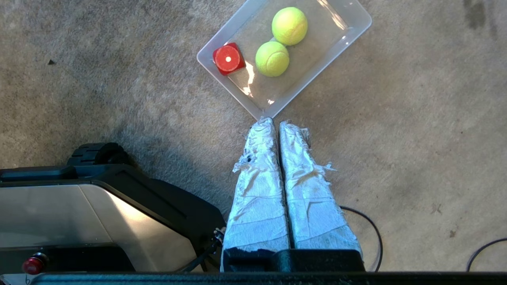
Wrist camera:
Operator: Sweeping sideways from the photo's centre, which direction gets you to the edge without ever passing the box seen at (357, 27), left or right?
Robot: Left
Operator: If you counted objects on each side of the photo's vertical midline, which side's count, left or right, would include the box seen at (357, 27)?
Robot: Right
